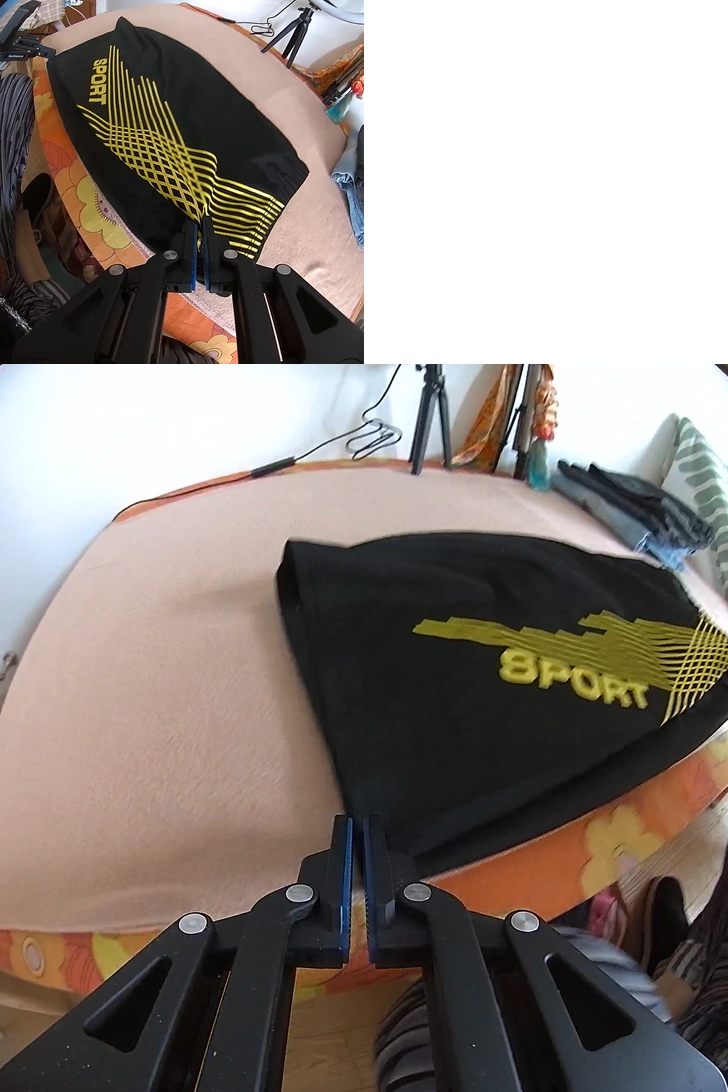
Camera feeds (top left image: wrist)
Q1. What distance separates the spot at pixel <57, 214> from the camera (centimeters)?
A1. 46.2

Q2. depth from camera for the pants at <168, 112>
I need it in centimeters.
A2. 20.0

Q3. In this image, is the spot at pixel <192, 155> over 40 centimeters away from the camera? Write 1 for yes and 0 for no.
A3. 0

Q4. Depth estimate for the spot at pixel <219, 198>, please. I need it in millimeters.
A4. 176

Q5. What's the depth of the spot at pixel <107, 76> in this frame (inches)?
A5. 8.3

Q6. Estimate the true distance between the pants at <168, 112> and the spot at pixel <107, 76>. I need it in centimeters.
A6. 12.5

